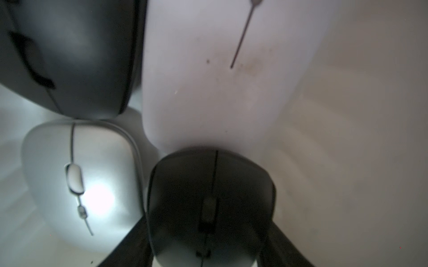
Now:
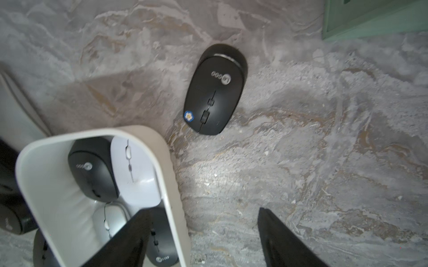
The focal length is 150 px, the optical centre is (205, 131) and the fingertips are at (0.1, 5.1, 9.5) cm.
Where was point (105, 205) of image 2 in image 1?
[73, 121]
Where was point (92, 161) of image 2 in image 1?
out of view
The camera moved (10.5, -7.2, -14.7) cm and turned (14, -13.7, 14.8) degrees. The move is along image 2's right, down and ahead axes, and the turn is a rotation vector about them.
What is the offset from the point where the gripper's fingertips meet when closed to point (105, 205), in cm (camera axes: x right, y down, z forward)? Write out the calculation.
In image 1: (73, 121)
Lens distortion: small, but non-square pixels can throw off triangulation
Depth by eye ≈ 22.6 cm
Right of the camera ≈ -15.1 cm
Down from the camera ≈ 10.4 cm
Offset = (right, down, depth) - fingertips = (-15.1, 10.4, 22.6) - (0.1, 5.1, 9.5) = (-15.2, 5.3, 13.1) cm
If I closed now, would that point be between the fingertips? no
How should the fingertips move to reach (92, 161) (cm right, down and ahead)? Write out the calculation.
In image 1: out of view, so can't triangulate
Depth by eye ≈ 18.8 cm
Right of the camera ≈ -14.1 cm
Down from the camera ≈ 3.5 cm
Offset = (right, down, depth) - fingertips = (-14.1, 3.5, 18.8) - (0.1, 5.1, 9.5) = (-14.2, -1.6, 9.3) cm
If I closed now, would that point be between the fingertips? no
